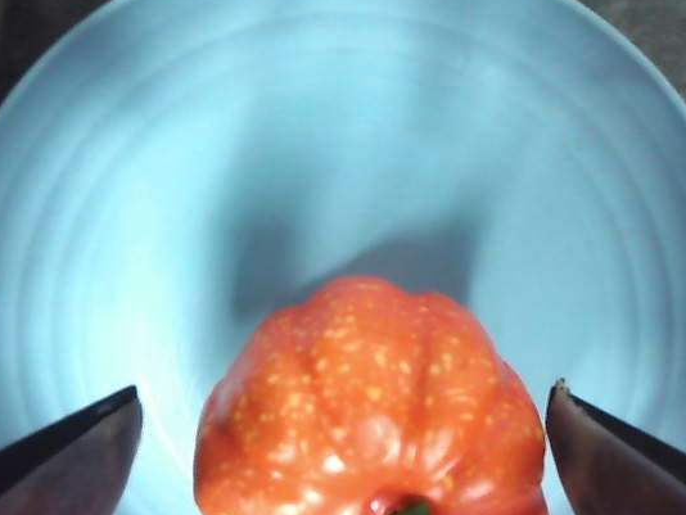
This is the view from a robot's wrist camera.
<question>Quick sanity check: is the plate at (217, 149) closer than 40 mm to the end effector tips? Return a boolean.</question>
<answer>False</answer>
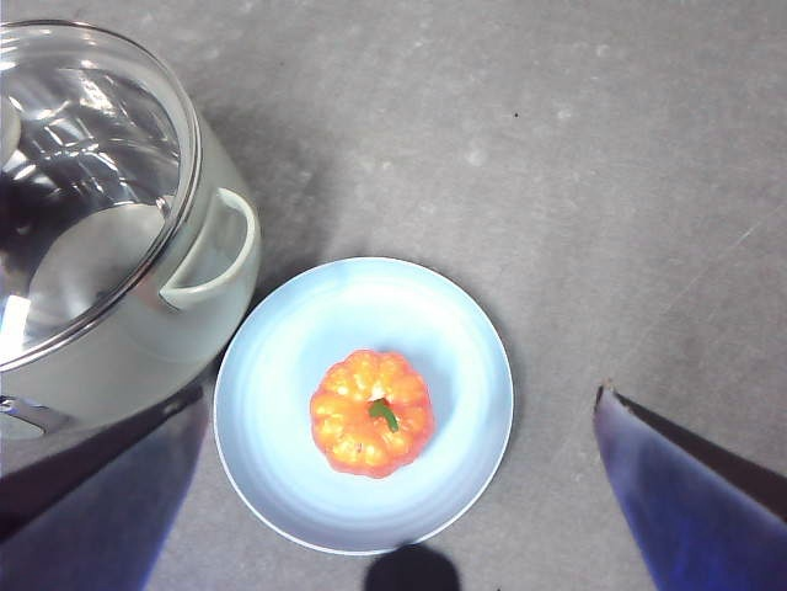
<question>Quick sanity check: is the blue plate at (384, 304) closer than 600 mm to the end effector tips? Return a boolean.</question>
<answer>True</answer>
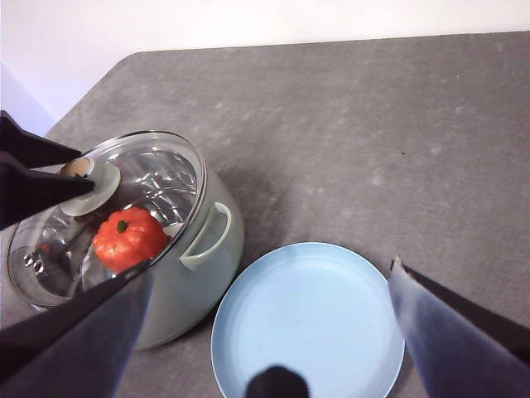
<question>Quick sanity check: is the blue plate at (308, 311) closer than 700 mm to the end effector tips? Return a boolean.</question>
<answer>True</answer>
